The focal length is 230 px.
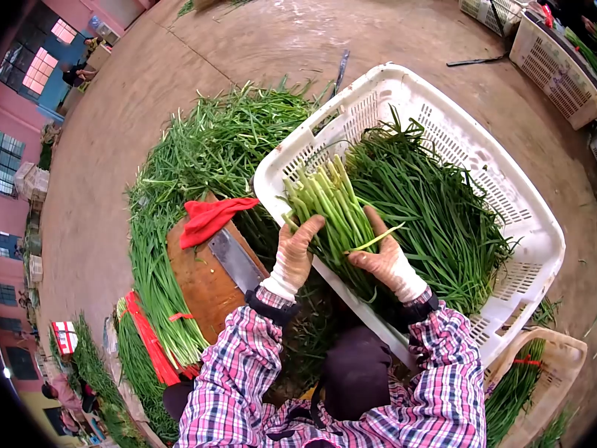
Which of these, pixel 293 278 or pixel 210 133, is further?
pixel 210 133

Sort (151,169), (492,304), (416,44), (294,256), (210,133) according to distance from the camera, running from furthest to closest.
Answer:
(151,169) > (416,44) > (210,133) > (492,304) > (294,256)

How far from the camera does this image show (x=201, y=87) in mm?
1085

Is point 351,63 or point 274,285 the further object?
point 351,63

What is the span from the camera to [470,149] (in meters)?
0.412

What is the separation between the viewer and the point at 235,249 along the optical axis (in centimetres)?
53.5

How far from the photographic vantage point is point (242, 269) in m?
0.522

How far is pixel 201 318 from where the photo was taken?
0.548m

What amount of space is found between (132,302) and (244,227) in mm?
505

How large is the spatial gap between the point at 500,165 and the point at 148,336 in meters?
1.113

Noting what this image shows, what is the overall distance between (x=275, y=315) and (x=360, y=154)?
0.457 metres

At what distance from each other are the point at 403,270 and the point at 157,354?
2.528 feet

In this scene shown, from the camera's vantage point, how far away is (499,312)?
0.362 meters

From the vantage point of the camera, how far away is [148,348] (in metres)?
0.582

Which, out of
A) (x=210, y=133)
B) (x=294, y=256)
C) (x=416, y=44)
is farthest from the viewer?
(x=416, y=44)

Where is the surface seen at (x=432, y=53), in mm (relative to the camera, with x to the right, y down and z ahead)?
(638, -824, 734)

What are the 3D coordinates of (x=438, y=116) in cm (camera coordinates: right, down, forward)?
(33.7, -25.9, 43.5)

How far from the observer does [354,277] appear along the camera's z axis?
372 millimetres

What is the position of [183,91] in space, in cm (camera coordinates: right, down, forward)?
(-75.8, -82.8, 115.2)

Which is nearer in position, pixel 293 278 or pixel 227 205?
pixel 293 278

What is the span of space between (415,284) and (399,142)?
465mm

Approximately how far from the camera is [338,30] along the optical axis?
0.910m

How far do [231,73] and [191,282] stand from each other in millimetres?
1116
